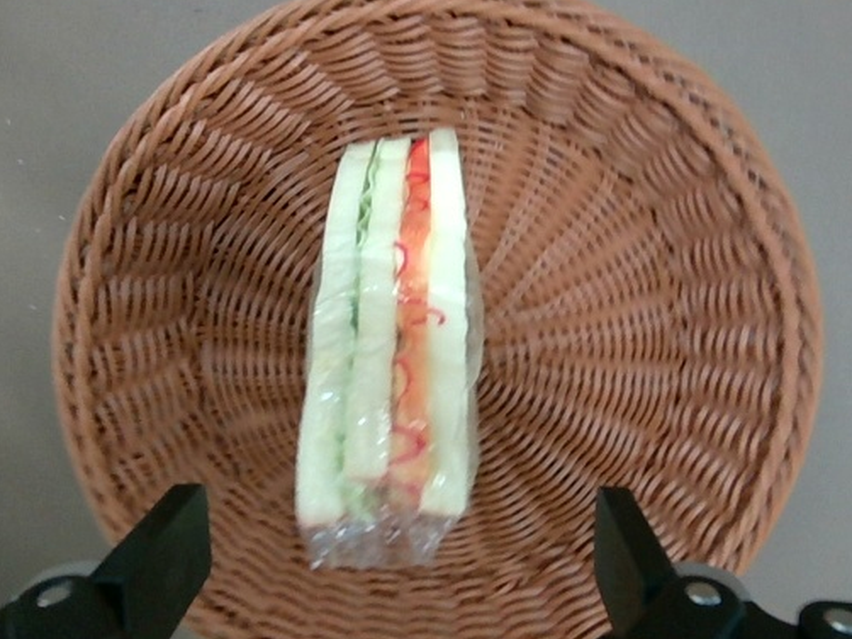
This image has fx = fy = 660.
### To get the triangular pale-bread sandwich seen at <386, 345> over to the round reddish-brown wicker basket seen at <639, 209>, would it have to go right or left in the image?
Right.

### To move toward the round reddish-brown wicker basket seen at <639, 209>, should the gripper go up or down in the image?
Up.

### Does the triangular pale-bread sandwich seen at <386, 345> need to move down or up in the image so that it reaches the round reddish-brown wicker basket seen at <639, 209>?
Up.

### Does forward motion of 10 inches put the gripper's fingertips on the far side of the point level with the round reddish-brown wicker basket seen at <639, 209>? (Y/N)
Y.

